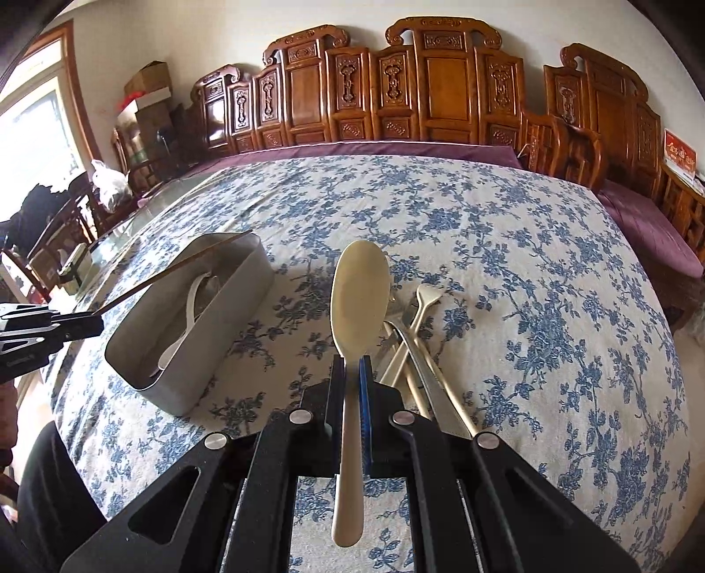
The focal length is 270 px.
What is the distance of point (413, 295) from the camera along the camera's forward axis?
0.870 feet

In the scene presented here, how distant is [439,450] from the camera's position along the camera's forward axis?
0.208ft

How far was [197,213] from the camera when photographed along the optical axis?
0.527m

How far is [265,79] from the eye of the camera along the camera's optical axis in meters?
1.108

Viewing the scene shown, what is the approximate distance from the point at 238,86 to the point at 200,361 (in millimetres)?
1748

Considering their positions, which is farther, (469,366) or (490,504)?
(469,366)

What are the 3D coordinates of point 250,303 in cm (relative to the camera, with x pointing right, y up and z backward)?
(-10.5, -0.6, -27.2)

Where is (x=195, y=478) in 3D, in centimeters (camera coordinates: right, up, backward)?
(-4.2, -4.9, -5.3)

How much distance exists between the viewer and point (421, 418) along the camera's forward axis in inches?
3.12

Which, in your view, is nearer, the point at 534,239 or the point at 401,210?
the point at 534,239

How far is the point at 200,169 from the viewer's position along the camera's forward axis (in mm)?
1363

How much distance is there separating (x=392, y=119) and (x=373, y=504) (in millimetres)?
1317

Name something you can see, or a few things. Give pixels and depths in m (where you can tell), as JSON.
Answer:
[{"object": "tray", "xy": [229, 322], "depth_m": 0.244}, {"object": "cream spoon", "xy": [359, 300], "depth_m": 0.140}, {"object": "purple cushion", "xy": [652, 229]}]

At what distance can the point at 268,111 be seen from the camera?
1218 mm

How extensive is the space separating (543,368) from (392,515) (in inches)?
6.61

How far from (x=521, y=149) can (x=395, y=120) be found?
573 millimetres

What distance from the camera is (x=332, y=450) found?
6.9 cm
